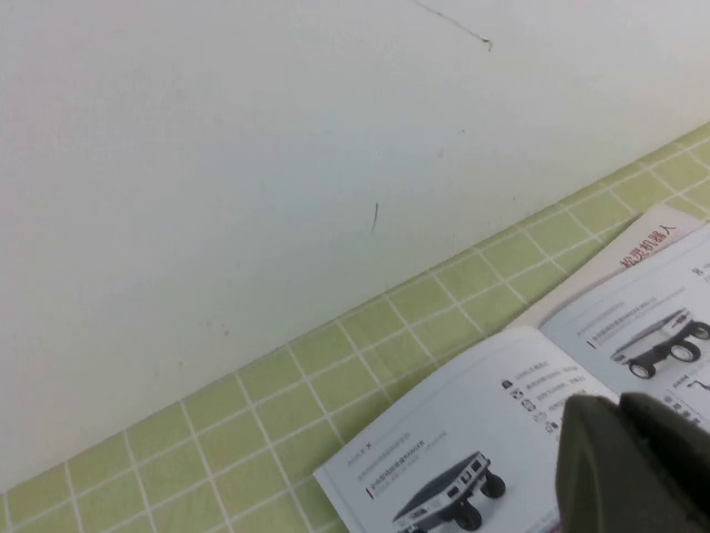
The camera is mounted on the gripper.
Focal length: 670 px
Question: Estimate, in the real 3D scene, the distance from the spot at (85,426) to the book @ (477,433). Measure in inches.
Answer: 11.6 in

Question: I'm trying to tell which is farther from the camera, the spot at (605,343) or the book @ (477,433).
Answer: the spot at (605,343)

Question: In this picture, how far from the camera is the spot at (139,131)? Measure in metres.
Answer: 0.382 m

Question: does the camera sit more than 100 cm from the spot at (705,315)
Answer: no

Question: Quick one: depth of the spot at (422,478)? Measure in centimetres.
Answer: 45.3 cm

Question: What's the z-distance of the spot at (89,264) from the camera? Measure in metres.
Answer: 0.421 m

